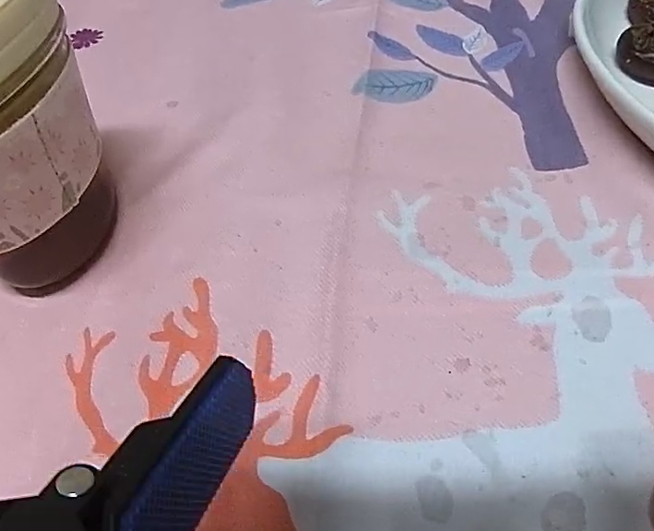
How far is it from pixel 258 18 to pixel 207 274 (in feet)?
0.582

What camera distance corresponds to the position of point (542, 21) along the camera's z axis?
0.923 ft

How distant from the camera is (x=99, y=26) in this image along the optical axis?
32.6 centimetres

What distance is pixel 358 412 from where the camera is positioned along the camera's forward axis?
16.5cm

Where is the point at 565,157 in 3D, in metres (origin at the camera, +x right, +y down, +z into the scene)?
(0.098, -0.045, 0.217)

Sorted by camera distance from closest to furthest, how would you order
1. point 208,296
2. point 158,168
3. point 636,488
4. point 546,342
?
point 636,488, point 546,342, point 208,296, point 158,168

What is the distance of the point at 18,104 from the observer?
155 millimetres

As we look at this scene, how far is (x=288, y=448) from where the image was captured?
0.528 feet

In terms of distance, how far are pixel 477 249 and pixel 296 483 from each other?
4.00 inches

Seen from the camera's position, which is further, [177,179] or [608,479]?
[177,179]

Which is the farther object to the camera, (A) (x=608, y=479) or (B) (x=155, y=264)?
(B) (x=155, y=264)

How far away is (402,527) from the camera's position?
143 millimetres

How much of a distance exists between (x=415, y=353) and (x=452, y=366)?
1.2 cm

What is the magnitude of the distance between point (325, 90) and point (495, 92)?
0.081m

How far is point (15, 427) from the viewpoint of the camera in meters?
0.174

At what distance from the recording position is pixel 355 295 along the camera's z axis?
190 millimetres

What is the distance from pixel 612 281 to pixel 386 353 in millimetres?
82

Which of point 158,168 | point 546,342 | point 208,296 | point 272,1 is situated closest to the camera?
point 546,342

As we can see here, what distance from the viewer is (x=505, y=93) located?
0.248 metres

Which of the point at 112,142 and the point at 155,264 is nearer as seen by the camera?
the point at 155,264

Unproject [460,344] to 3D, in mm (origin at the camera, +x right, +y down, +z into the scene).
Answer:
(41, 25, 174)

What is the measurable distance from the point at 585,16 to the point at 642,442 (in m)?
0.198

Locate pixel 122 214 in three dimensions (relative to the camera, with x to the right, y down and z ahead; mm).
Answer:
(-88, -19, 229)
